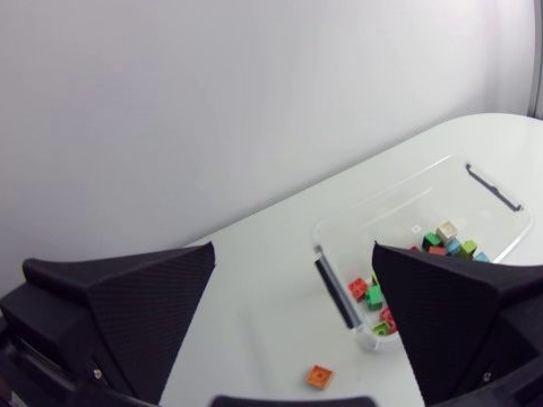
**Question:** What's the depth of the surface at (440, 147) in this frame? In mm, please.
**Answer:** Roughly 599mm.

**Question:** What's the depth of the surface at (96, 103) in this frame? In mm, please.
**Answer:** Roughly 394mm.

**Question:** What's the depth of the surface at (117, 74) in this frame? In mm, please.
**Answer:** Roughly 378mm.

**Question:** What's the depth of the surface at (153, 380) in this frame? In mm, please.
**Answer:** Roughly 59mm.

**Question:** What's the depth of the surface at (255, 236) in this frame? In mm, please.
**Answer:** Roughly 595mm.

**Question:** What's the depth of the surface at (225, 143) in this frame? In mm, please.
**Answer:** Roughly 540mm.

